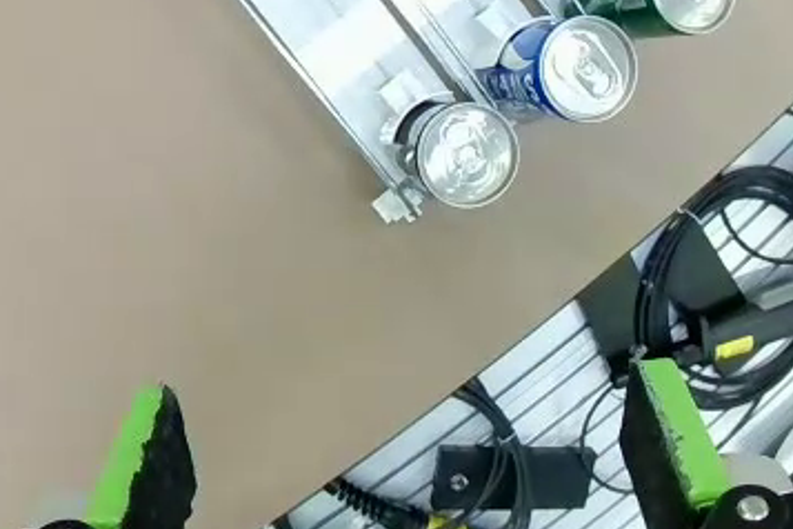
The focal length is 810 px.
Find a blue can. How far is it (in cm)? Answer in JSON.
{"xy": [558, 67], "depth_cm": 37.2}
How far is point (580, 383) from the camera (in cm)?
69.5
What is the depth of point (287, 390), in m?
0.526
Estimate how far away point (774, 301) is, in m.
0.663
